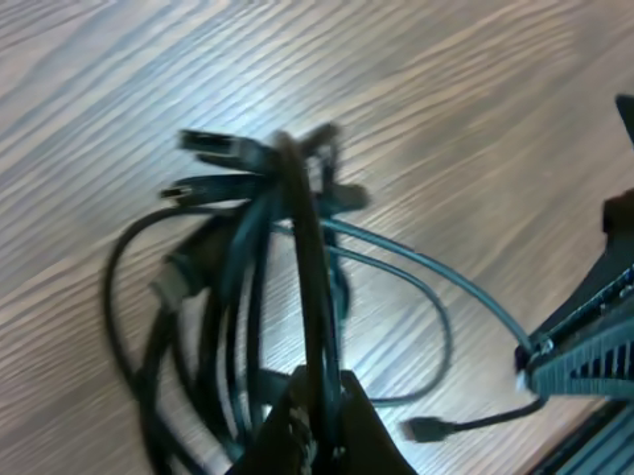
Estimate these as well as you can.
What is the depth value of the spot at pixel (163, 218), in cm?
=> 28.6
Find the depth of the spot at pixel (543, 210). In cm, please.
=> 36.6
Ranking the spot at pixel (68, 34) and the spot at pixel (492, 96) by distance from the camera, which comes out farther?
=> spot at pixel (492, 96)
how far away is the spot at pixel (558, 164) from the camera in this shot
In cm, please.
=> 36.7
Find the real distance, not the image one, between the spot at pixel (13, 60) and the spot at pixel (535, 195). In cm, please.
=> 38.9
